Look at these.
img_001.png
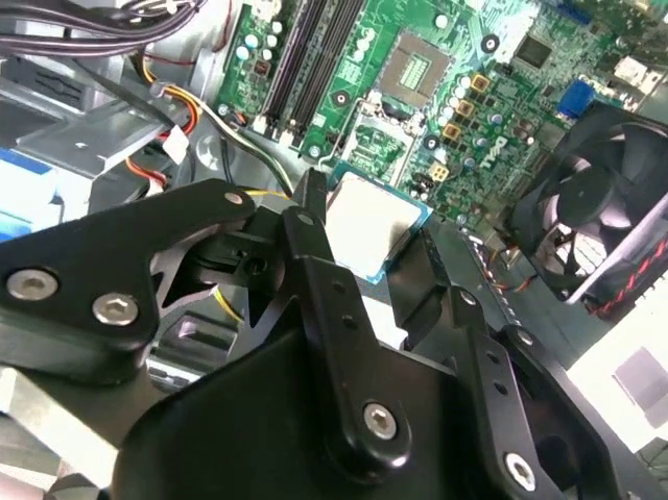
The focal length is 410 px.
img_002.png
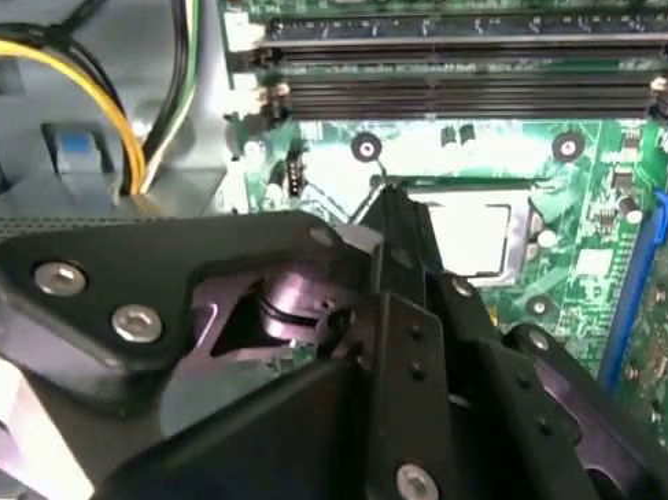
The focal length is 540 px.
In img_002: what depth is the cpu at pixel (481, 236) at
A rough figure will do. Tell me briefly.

Roughly 22 centimeters.

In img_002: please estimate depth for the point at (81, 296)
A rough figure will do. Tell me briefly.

Maybe 7 centimeters.

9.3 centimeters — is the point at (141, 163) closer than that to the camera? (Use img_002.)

no

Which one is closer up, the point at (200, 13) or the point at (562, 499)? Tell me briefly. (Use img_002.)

The point at (562, 499), it seems.

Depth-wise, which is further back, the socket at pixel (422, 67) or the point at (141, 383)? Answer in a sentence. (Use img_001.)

The farther one is the socket at pixel (422, 67).

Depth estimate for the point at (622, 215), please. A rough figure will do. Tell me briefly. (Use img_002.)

21 centimeters, roughly.

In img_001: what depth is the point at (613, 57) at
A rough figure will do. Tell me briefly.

About 27 centimeters from the camera.

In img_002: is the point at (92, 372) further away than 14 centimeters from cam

no

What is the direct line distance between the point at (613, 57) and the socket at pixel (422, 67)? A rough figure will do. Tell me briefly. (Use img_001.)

Around 12 centimeters.

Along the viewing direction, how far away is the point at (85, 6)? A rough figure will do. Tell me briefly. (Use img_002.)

20 centimeters.

